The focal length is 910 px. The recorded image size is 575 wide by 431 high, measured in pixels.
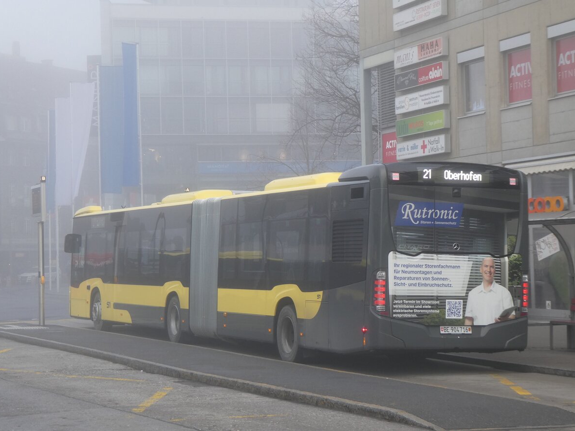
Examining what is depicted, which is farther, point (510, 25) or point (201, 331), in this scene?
point (510, 25)

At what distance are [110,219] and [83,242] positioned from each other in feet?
6.34

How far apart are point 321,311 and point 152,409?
15.2ft

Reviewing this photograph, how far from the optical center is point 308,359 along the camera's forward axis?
14.8 meters

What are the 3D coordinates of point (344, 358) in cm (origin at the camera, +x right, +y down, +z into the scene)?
(100, 249, 1577)

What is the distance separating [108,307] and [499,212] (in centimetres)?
1178

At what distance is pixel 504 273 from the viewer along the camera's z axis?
13220 millimetres

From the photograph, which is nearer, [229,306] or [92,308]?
[229,306]

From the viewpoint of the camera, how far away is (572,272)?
1627 cm

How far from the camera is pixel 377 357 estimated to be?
52.4ft

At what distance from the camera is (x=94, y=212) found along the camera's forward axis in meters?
24.2

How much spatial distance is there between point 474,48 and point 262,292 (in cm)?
1014

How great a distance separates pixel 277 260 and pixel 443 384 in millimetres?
4146

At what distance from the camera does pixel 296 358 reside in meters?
14.4

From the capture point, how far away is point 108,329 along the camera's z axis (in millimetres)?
23374

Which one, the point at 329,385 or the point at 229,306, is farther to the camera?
the point at 229,306

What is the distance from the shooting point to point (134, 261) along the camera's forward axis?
824 inches

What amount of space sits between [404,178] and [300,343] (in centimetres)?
322

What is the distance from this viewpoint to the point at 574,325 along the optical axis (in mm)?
15165

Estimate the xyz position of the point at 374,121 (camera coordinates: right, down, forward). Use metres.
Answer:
(3.35, -3.62, 35.06)

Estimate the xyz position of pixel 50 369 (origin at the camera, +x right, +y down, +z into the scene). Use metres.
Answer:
(-3.48, 2.27, 13.33)

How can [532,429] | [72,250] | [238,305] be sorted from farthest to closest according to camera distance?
[72,250], [238,305], [532,429]

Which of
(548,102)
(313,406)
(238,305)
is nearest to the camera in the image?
(313,406)
